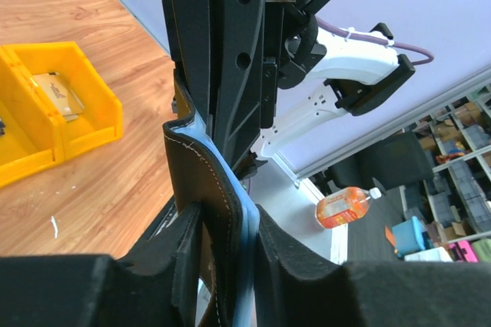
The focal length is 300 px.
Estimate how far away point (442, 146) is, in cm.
500.1
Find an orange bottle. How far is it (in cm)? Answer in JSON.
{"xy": [344, 207], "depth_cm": 89.5}
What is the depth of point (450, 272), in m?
0.03
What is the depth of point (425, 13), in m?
0.65
